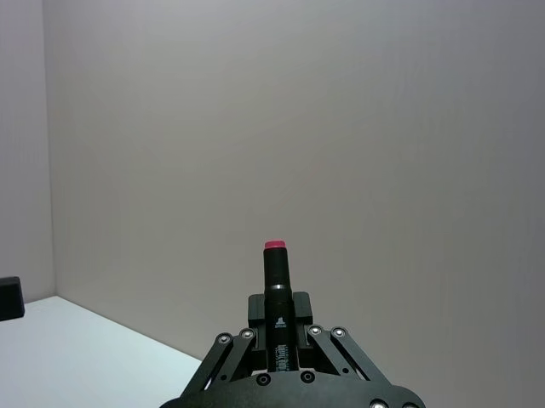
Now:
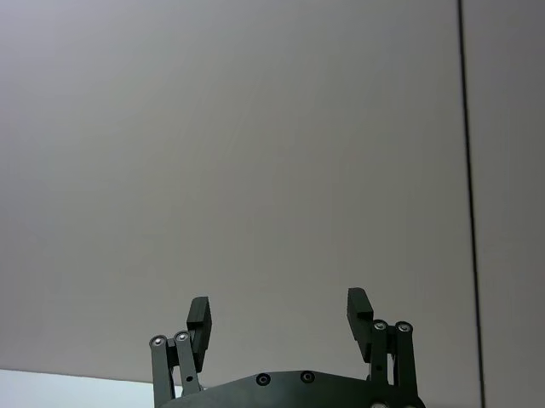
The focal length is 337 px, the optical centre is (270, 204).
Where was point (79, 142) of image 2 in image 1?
[214, 106]
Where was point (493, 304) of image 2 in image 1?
out of view
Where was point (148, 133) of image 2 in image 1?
[282, 107]
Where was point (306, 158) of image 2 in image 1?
[458, 157]
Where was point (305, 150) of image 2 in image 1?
[459, 147]
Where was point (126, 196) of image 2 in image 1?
[243, 168]
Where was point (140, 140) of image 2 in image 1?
[272, 113]
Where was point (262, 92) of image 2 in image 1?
[421, 76]
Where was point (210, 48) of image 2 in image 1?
[372, 25]
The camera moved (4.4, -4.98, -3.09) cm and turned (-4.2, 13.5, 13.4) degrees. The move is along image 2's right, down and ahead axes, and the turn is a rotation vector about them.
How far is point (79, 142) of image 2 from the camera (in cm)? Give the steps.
Match in image 1: (214, 106)
Lens distortion: small
Without the rotation = (214, 106) rotated by (4.2, -13.5, -13.4) degrees = (98, 97)
Parallax in y = 97 − 142 = -45 px
Pixels from centre = 97 − 204 = -107 px
Depth = (focal length × move down − pixels from centre × move ahead) / parallax = (337 × (-4.98) − (-107) × (-3.09)) / (-45) = (-1678.26 − 330.63) / (-45) = -2008.89 / (-45) = 44.6 cm
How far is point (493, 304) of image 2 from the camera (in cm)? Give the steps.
Match in image 1: out of view, so can't triangulate
Depth by eye ≈ 35.5 cm
